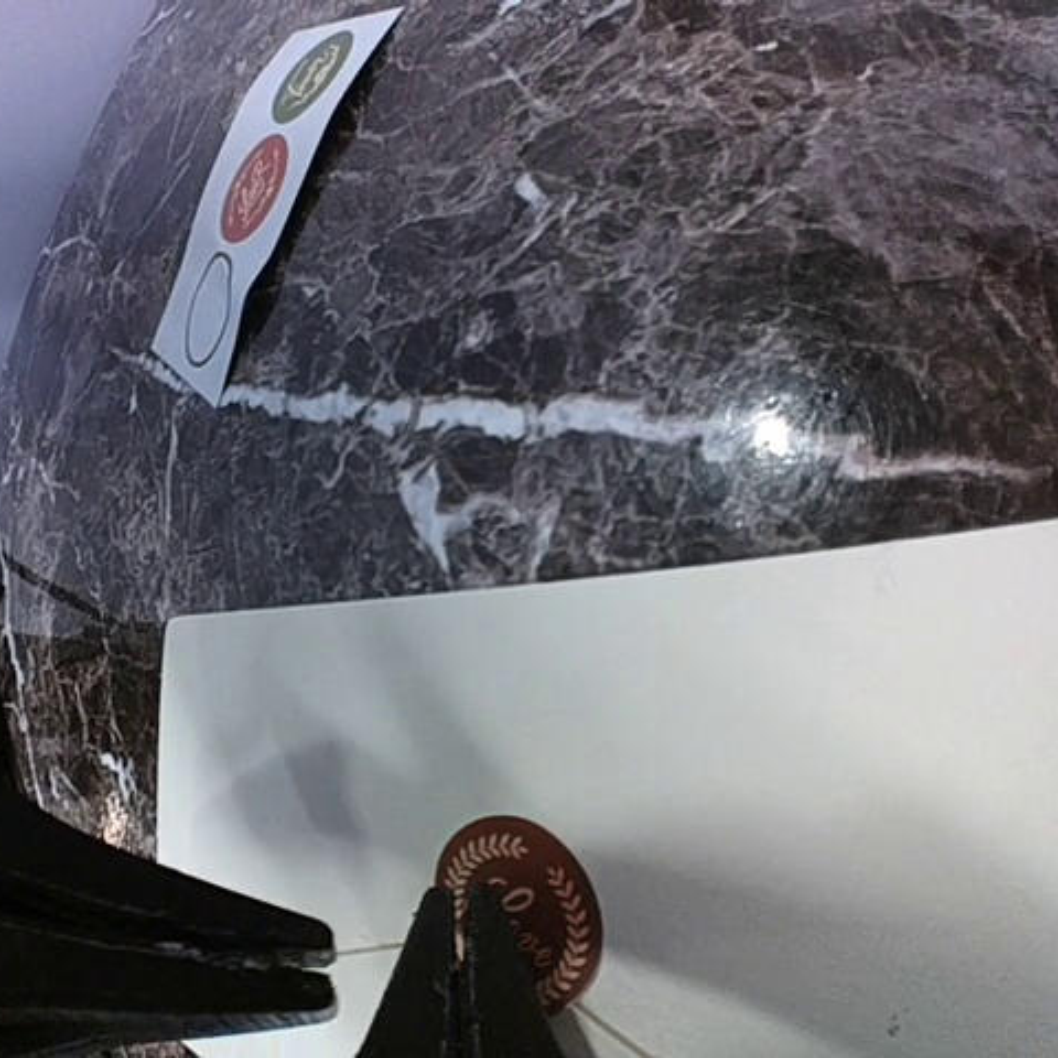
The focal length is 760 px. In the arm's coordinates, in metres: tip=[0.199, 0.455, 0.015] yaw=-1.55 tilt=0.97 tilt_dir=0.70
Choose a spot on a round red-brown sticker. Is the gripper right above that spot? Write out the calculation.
Round red-brown sticker: pixel (510, 854)
Where the gripper would land: (460, 913)
Offset right in the picture ≈ 0.005 m
Offset up in the picture ≈ 0.008 m
Picture right, in the arm's axes = (cos(yaw), sin(yaw)) = (cos(-1.55), sin(-1.55)) = (0.021, -1.000)
Picture up, in the arm's axes = (-sin(yaw), cos(yaw)) = (1.000, 0.021)
Move = offset right * picture right + offset up * picture up = 0.005 * (0.021, -1.000) + 0.008 * (1.000, 0.021) = (0.008, -0.005) m
Goal = tip + move = (0.199, 0.455) + (0.008, -0.005) = (0.207, 0.450) m
Distance to move = sqrt(0.008^2 + (-0.005)^2) = 0.009 m
Lined up (within 0.02 m)? 0.009 < 0.02, so yes
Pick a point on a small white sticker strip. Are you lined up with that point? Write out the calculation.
Small white sticker strip: pixel (289, 104)
Where the gripper would land: (460, 913)
Offset right in the picture ≈ -0.063 m
Offset up in the picture ≈ 0.184 m
Picture right, in the arm's axes = (cos(yaw), sin(yaw)) = (cos(-1.55), sin(-1.55)) = (0.021, -1.000)
Picture up, in the arm's axes = (-sin(yaw), cos(yaw)) = (1.000, 0.021)
Move = offset right * picture right + offset up * picture up = -0.063 * (0.021, -1.000) + 0.184 * (1.000, 0.021) = (0.183, 0.067) m
Goal = tip + move = (0.199, 0.455) + (0.183, 0.067) = (0.382, 0.522) m
Distance to move = sqrt(0.183^2 + 0.067^2) = 0.195 m
Lined up (within 0.02 m)? 0.195 >= 0.02, so no
